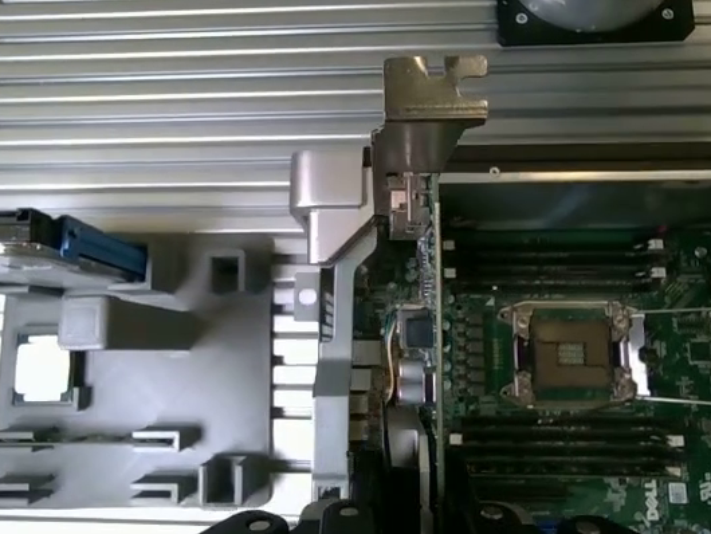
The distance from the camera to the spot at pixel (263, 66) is 45.6 centimeters.
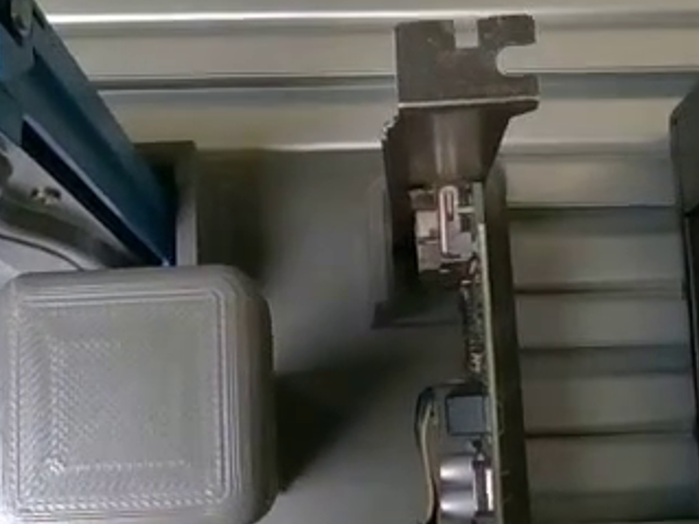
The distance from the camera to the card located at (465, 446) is 15.3 centimeters.
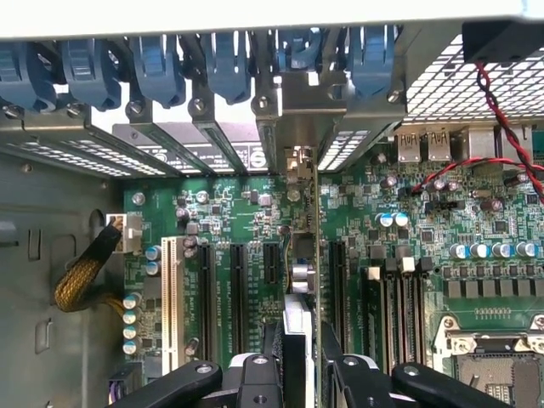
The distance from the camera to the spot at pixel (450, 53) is 10.8 centimeters.
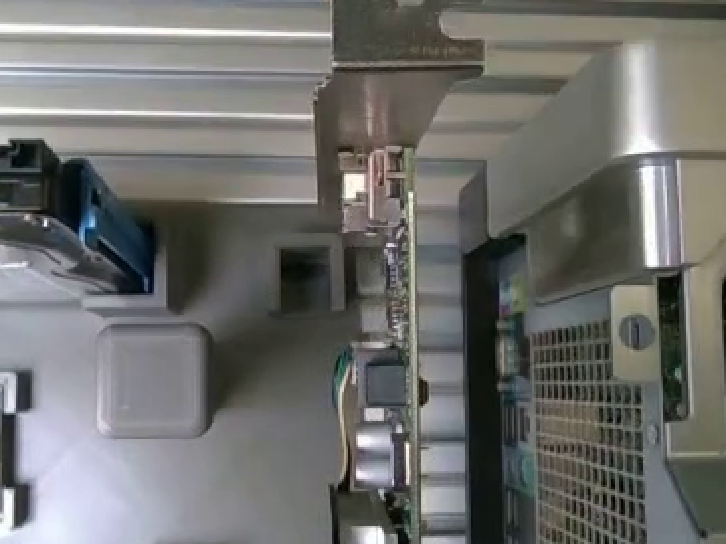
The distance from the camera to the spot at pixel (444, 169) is 36.3 centimeters.
